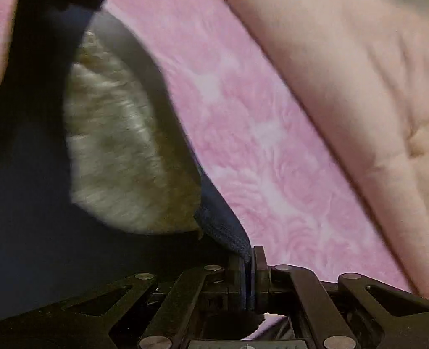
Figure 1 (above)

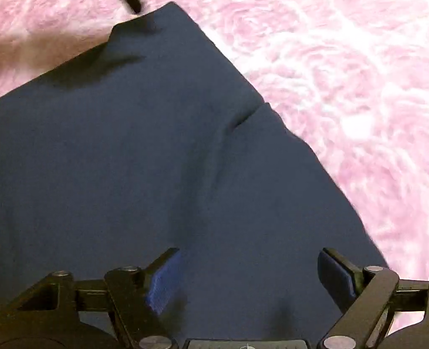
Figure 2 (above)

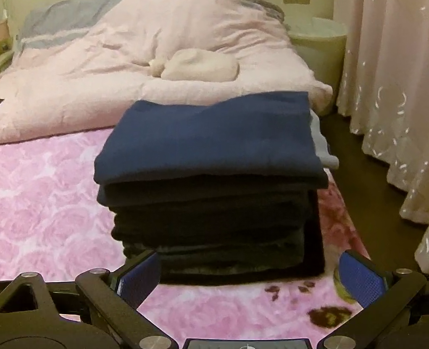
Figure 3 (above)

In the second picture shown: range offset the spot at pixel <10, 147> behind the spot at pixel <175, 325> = 2.9 inches
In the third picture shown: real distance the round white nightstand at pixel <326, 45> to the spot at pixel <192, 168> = 59.0 inches
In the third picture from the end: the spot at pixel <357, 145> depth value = 21.5 inches
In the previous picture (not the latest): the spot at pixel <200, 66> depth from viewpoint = 12.7 inches
